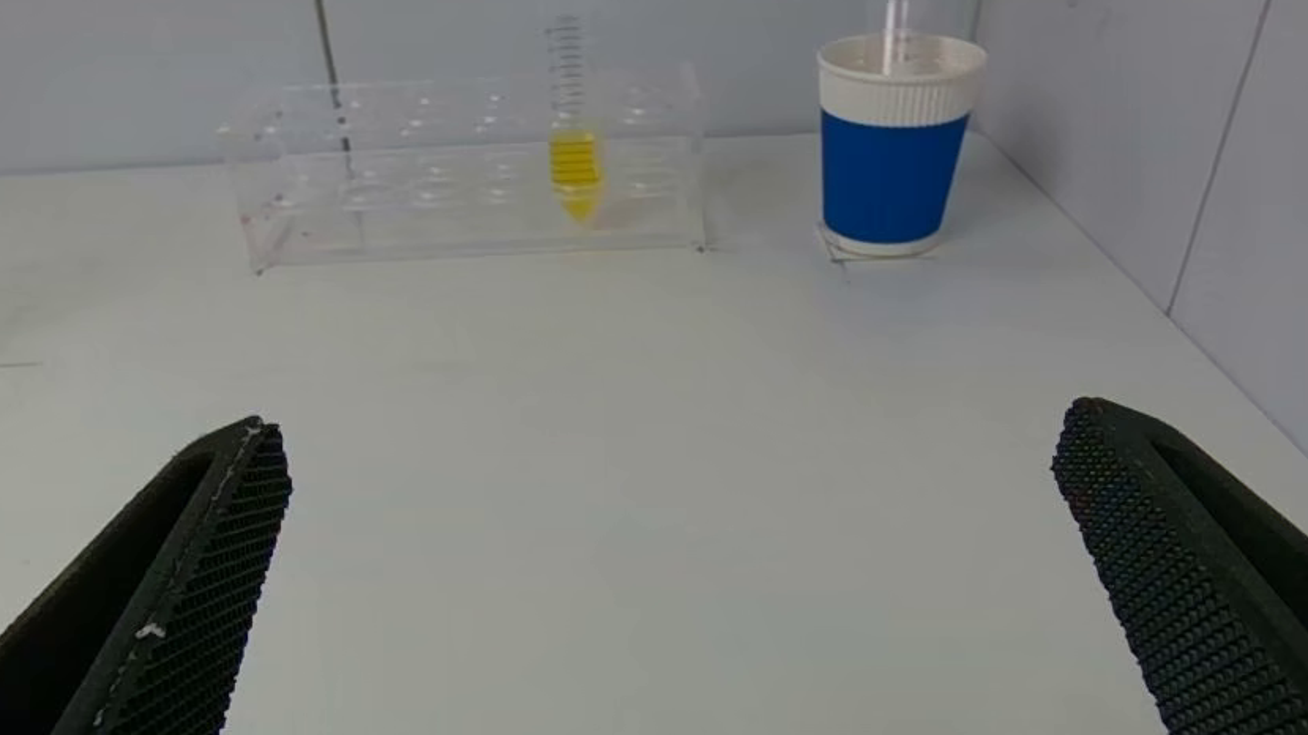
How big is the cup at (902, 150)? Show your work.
True size ≈ 10.7 cm
Edges: (902, 37), (902, 256)
Size in the image = 256 - 37 = 219 px
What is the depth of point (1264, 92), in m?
0.383
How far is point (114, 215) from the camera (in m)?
0.607
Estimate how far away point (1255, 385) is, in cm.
39.8
